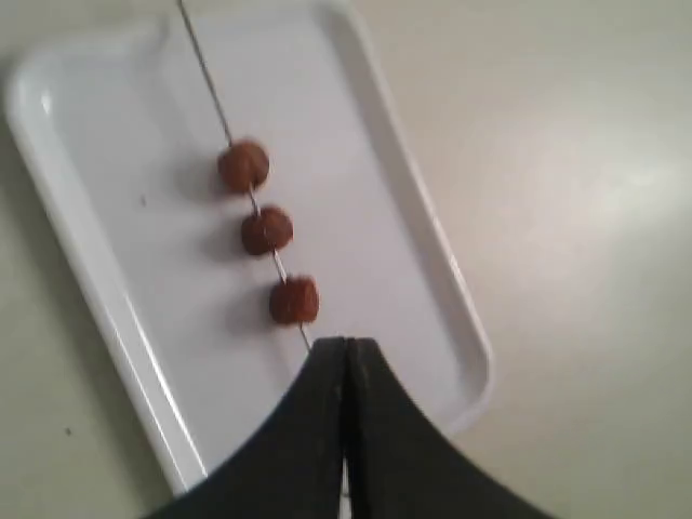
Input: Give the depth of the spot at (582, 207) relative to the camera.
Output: 386 mm from the camera.
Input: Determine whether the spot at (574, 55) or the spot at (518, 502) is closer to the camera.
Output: The spot at (518, 502) is closer to the camera.
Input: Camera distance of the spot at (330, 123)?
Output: 302 mm, roughly.
